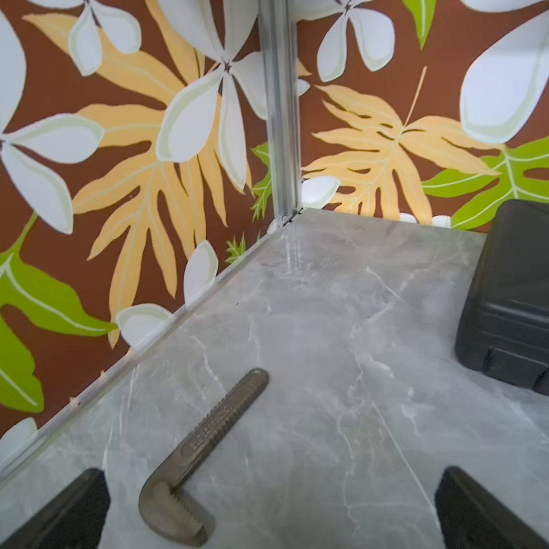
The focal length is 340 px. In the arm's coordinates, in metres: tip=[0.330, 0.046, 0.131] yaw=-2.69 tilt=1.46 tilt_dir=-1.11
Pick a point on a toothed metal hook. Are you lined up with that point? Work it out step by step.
Toothed metal hook: pixel (197, 459)
Where the gripper would land if it went straight down: below the picture
Gap right in the picture ≈ -0.055 m
Gap up in the picture ≈ 0.079 m
Picture right, in the arm's axes = (cos(yaw), sin(yaw)) = (cos(-2.69), sin(-2.69)) = (-0.900, -0.436)
Picture up, in the arm's axes = (-sin(yaw), cos(yaw)) = (0.436, -0.900)
Move = gap right × picture right + gap up × picture up = -0.055 × (-0.900, -0.436) + 0.079 × (0.436, -0.900) = (0.084, -0.047) m
New position = tip + move = (0.330, 0.046) + (0.084, -0.047) = (0.414, -0.001) m
Distance to move = √(0.084² + (-0.047)²) = 0.096 m
Lined up (within 0.02 m)? 0.096 ≥ 0.02, so no
